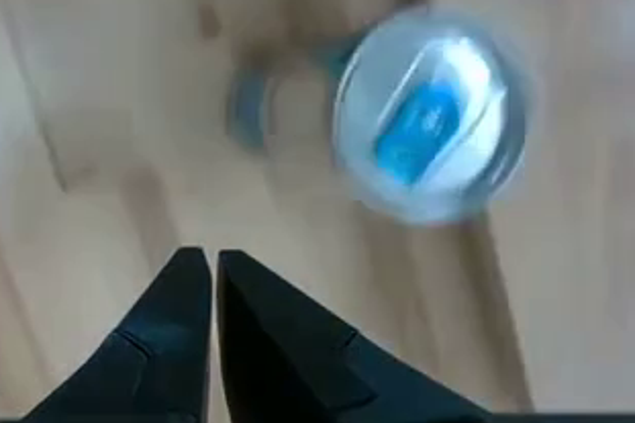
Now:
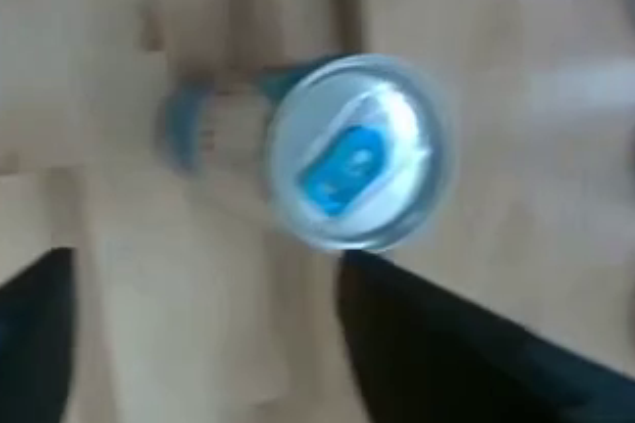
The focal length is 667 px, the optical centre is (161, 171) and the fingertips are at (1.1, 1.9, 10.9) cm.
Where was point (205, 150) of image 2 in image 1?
[275, 132]
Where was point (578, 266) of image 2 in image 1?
out of view
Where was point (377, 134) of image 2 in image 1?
[446, 90]
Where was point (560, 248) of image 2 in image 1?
out of view
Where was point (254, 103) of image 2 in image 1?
[316, 78]
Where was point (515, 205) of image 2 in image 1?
[621, 139]
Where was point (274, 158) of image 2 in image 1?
[341, 133]
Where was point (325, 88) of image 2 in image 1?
[381, 54]
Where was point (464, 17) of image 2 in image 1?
out of view
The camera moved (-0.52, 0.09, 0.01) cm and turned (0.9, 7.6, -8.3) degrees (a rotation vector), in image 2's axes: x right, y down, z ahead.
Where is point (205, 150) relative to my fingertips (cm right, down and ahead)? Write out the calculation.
Same point in image 1: (275, 132)
Lens distortion: small, but the shift is too small to rely on once the turn is undone
Depth by eye ~ 22.3 cm
Right of the camera = (x - centre x) * depth / focal length = (205 - 161) * 22.3 / 667 = 1.5 cm
Down from the camera = (y - centre y) * depth / focal length = (150 - 171) * 22.3 / 667 = -0.7 cm
Offset = (right, down, depth) - fingertips = (1.5, -0.7, 22.3) - (1.1, 1.9, 10.9) = (0.4, -2.6, 11.4) cm
Would closing now pinch that exact spot? no
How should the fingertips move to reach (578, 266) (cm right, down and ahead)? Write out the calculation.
Same point in image 1: out of view, so can't triangulate
Depth by eye ~ 29.6 cm
Right of the camera ~ 18.8 cm
Down from the camera ~ 4.3 cm
Offset = (right, down, depth) - fingertips = (18.8, 4.3, 29.6) - (1.1, 1.9, 10.9) = (17.7, 2.4, 18.7) cm
Would closing now pinch that exact spot? no
